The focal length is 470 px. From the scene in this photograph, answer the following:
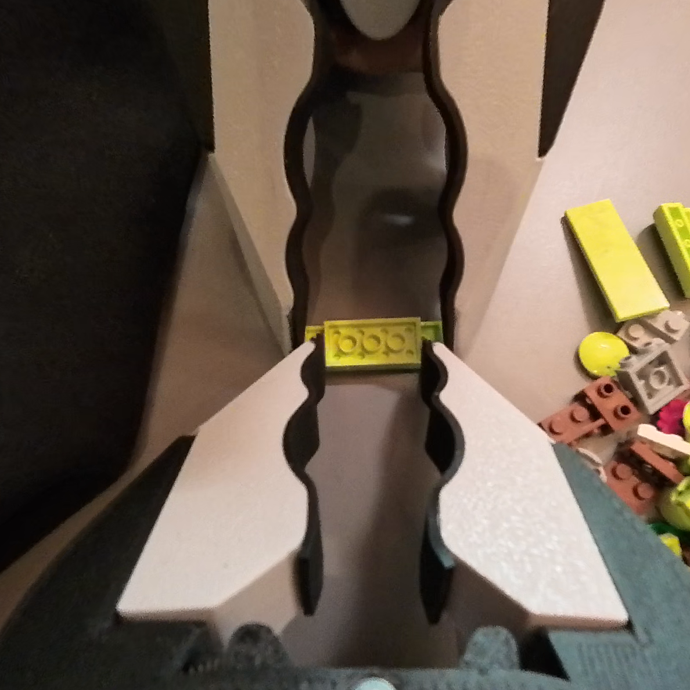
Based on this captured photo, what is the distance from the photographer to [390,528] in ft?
0.45

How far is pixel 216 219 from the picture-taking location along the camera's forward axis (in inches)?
7.29

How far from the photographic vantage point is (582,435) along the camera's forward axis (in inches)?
5.36

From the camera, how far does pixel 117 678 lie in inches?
2.14

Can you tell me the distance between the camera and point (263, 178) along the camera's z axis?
0.13 m

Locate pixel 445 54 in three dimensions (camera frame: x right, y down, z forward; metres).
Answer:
(0.024, -0.066, 0.114)

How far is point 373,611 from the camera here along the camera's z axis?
130mm

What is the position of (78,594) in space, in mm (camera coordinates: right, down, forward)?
(-37, 35, 65)

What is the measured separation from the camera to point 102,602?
63 mm

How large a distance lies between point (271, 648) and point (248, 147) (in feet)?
0.37

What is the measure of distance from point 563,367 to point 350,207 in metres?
0.10

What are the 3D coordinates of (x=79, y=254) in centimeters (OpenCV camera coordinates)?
(-7.8, -2.6, 14.9)

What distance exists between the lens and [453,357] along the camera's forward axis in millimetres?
120

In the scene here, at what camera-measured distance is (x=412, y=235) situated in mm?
175
